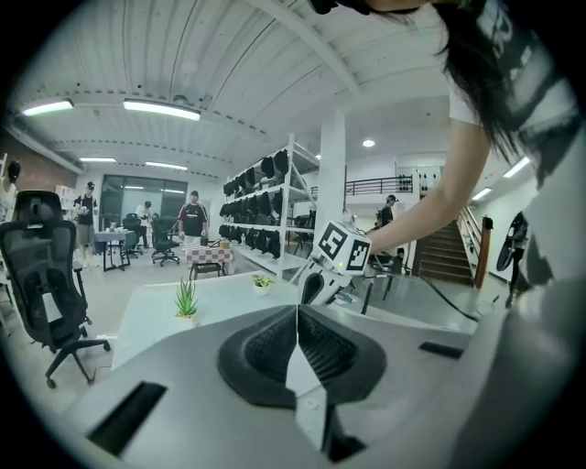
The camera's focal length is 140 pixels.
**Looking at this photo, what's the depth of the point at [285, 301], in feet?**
1.6 ft

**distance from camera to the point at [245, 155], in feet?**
11.3 ft

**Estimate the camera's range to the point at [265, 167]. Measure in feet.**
4.8 ft

